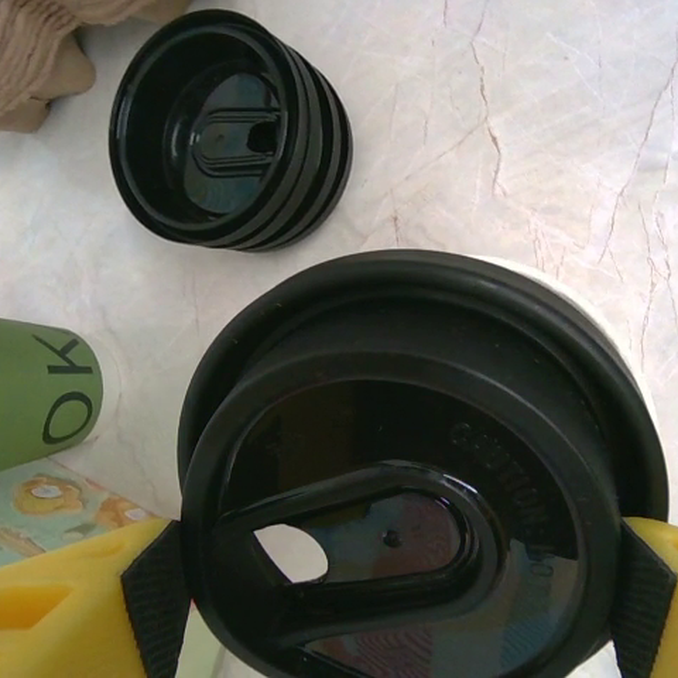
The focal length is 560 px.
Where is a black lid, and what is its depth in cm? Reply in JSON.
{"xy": [232, 140], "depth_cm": 22.7}
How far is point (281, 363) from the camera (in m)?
0.083
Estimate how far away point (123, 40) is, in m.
0.303
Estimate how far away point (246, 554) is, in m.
0.094
